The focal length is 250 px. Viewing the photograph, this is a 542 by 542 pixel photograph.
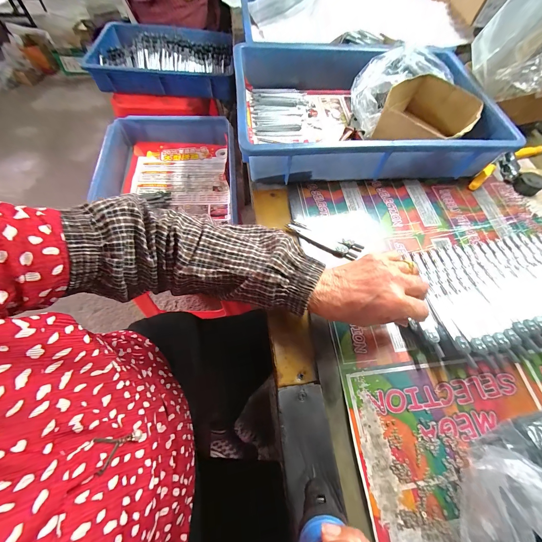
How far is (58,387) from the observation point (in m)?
0.20

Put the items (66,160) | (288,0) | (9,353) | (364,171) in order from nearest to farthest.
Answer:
(9,353) < (364,171) < (288,0) < (66,160)

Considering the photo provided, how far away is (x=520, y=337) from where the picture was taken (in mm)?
282

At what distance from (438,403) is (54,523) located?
35.5 centimetres

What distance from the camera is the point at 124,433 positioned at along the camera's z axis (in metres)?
0.24

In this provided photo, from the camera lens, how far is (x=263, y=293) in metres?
0.26

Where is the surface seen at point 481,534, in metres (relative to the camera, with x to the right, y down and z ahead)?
(0.175, 0.220, 0.208)

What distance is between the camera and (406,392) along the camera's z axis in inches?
11.17

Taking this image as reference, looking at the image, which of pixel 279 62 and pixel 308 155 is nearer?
pixel 308 155

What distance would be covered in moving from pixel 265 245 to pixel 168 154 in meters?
0.54

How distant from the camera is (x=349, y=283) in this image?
9.68 inches

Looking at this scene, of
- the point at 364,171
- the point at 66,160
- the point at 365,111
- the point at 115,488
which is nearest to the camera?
the point at 115,488

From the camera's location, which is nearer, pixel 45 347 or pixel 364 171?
pixel 45 347

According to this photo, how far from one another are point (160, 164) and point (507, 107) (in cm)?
80.4

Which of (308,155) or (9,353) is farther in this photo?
(308,155)

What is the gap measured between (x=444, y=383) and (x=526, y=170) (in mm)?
424

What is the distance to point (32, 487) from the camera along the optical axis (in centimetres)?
16.9

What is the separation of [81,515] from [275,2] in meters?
0.92

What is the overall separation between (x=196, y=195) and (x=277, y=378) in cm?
48.5

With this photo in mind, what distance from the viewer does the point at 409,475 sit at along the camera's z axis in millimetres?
247

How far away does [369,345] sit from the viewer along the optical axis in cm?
30.4

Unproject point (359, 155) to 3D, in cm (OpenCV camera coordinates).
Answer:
(13.1, -17.1, 36.8)

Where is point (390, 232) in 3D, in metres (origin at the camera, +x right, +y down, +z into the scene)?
(0.184, -0.059, 0.382)
